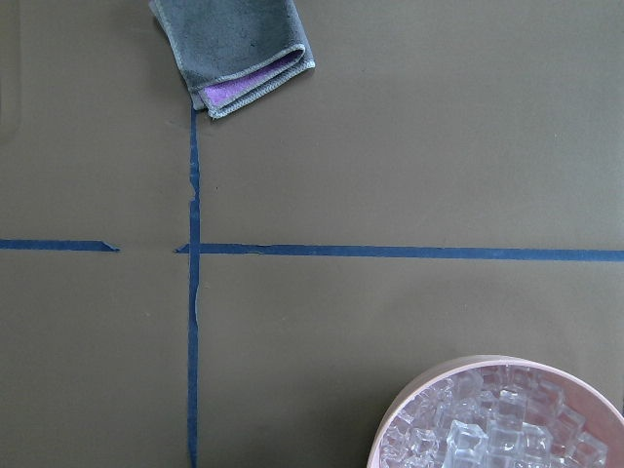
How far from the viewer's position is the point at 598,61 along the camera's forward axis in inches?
15.55

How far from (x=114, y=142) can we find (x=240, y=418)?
29.0 cm

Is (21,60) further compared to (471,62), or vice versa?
(21,60)

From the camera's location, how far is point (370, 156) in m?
0.413

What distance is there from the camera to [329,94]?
414mm

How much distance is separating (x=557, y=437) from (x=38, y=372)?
1.563 ft

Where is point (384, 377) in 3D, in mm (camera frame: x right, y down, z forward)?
(66, 135, 420)

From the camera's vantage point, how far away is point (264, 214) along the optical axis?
42.3 centimetres

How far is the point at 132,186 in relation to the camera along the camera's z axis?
1.414 feet

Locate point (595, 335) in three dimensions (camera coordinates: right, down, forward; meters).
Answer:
(0.254, 0.093, 0.405)

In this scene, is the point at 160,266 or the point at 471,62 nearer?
the point at 471,62

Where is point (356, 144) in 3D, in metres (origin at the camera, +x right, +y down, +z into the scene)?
(0.040, -0.081, 0.414)

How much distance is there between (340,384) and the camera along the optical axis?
42.3 cm

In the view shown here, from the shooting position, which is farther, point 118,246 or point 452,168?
point 118,246

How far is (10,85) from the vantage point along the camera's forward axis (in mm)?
436

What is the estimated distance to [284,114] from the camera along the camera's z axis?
1.370 feet

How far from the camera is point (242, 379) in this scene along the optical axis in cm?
43.0

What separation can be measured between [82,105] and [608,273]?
0.511m

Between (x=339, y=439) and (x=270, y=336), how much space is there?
11.6cm

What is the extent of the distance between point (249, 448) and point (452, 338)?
220mm

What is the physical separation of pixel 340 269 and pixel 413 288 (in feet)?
0.227
